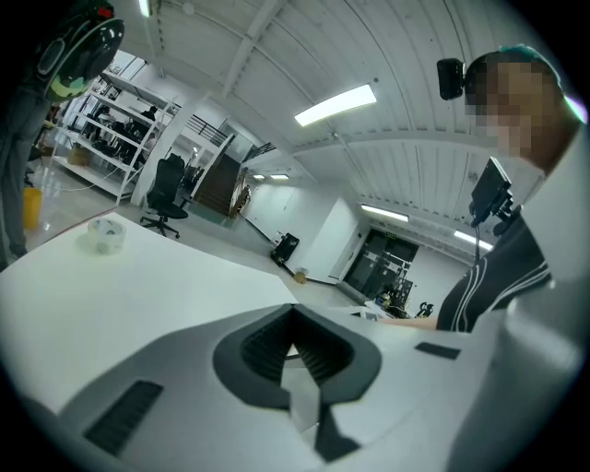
**How far back from the lens is point (381, 178)? (in m) Return JSON.**
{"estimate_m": 2.15}

**How far back from the lens is point (266, 157)? (in m) Return JSON.**
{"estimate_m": 3.71}

**How far back from the lens is point (319, 202)? (in m) Return JSON.**
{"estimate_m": 3.23}

**How far back from the lens is point (358, 246)? (in m) Return JSON.**
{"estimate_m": 3.95}

**How far back from the lens is point (418, 281)? (in m) Return JSON.**
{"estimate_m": 2.76}

**How far back from the lens is point (381, 133)? (in m) Return JSON.**
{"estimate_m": 1.31}

